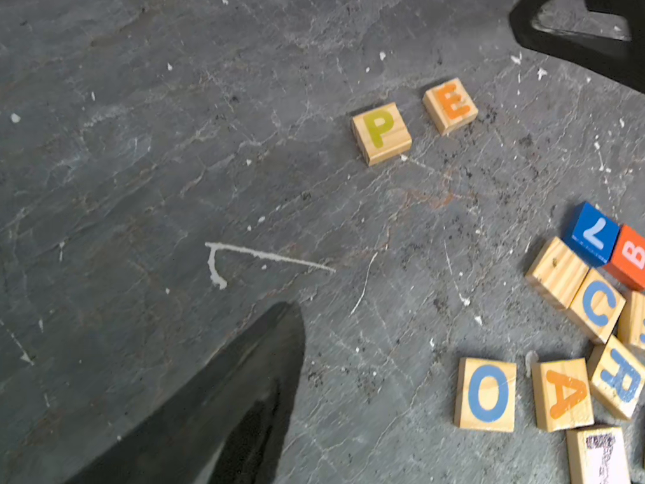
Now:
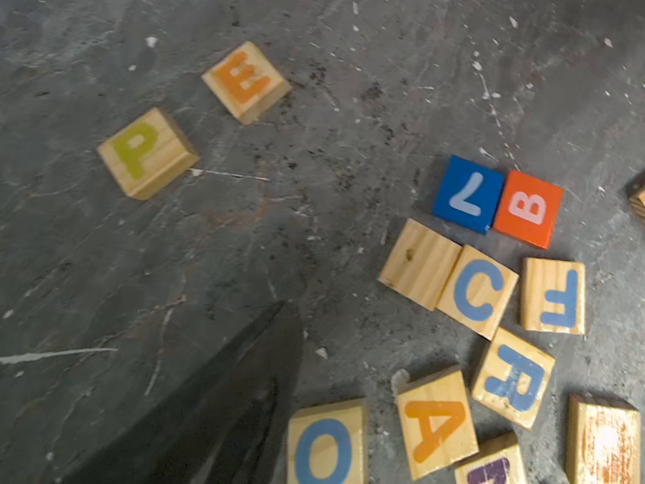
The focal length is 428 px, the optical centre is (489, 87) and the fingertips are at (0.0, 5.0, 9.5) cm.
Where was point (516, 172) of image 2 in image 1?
[627, 227]
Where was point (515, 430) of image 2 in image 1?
[612, 422]
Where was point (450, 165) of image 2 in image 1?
[583, 208]
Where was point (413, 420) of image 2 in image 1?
[551, 385]
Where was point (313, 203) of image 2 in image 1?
[481, 207]
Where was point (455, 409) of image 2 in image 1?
[580, 386]
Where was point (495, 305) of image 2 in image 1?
[609, 318]
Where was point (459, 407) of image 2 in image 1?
[583, 385]
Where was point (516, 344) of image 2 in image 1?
[623, 351]
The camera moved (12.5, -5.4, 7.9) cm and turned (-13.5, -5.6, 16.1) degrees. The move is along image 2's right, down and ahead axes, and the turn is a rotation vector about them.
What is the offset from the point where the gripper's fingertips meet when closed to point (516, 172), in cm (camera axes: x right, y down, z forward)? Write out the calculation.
Same point in image 1: (627, 227)
Lens distortion: small
Without the rotation = (627, 227) rotated by (13.5, 5.6, -16.1) degrees = (688, 77)
Disparity in x = 688 − 516 = 172 px
Pixels from centre = 688 − 489 = 199 px
Depth = (focal length × move right − pixels from centre × move ahead) ÷ disparity = (428 × 12.5 − 199 × 7.9) ÷ 172 = (5350 − 1572.1) ÷ 172 = 3777.9 ÷ 172 = 22.0 cm
Right of the camera ≈ 1.4 cm
Down from the camera ≈ 4.1 cm
From the fingertips = (right, down, depth) − fingertips = (1.4, 4.1, 22.0) − (0.0, 5.0, 9.5) = (1.4, -0.9, 12.5) cm
Between the fingers? no
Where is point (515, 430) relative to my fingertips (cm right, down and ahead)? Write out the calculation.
Same point in image 1: (612, 422)
Lens distortion: small
Without the rotation = (612, 422) rotated by (13.5, 5.6, -16.1) degrees = (707, 247)
Disparity in x = 707 − 515 = 192 px
Pixels from centre = 707 − 489 = 218 px
Depth = (focal length × move right − pixels from centre × move ahead) ÷ disparity = (428 × 12.5 − 218 × 7.9) ÷ 192 = (5350 − 1722.2) ÷ 192 = 3627.8 ÷ 192 = 18.9 cm
Right of the camera ≈ 1.2 cm
Down from the camera ≈ 14.2 cm
From the fingertips = (right, down, depth) − fingertips = (1.2, 14.2, 18.9) − (0.0, 5.0, 9.5) = (1.2, 9.2, 9.4) cm
Between the fingers? no
